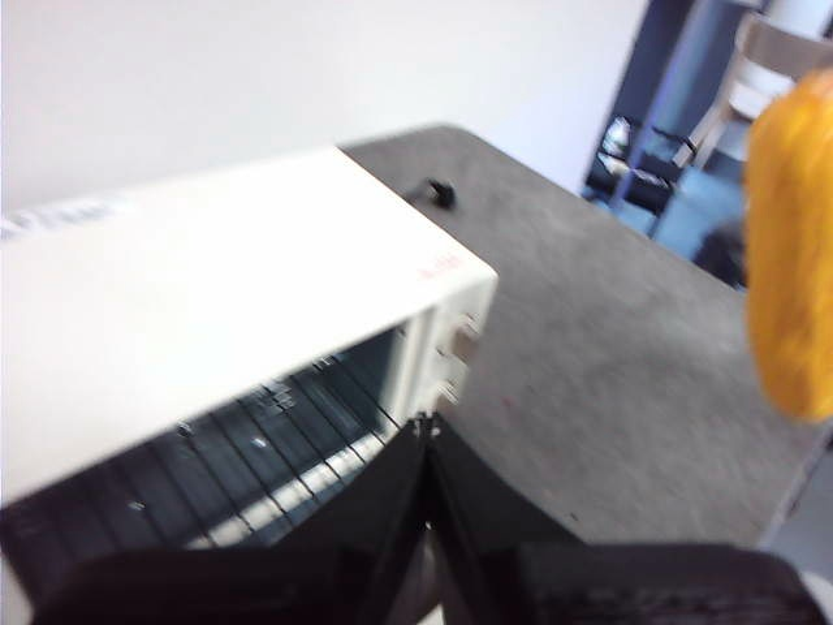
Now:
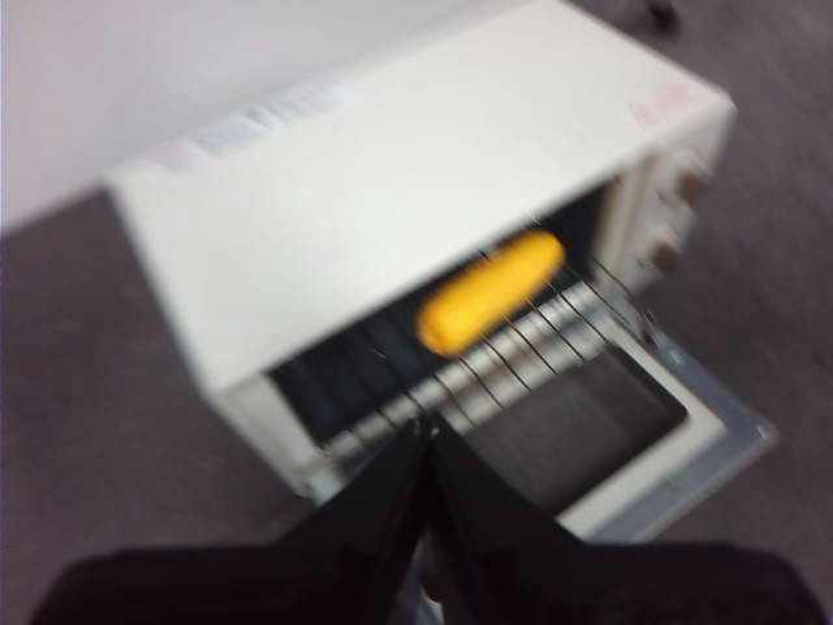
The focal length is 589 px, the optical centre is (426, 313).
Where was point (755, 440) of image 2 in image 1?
hidden
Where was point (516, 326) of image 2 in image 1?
[300, 475]
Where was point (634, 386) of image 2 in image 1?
hidden
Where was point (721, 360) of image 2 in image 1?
hidden
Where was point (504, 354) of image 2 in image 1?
[284, 507]
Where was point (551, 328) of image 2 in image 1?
[335, 477]
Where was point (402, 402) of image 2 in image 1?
hidden
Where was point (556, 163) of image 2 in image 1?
[345, 312]
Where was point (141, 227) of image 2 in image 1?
out of view
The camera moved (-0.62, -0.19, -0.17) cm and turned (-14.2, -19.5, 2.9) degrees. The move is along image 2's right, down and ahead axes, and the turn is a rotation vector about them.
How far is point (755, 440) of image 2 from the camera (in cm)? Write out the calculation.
Same point in image 1: hidden, so can't triangulate
Estimated depth ≈ 40.5 cm
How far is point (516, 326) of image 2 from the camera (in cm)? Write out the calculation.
Same point in image 1: (300, 475)
Lens distortion: small
Corrected for the turn = (300, 475) rotated by (14.2, 19.5, -2.9) degrees = (509, 324)
Shift in x = 509 - 516 = -7 px, too small to triangulate
Estimated depth ≈ 49.1 cm
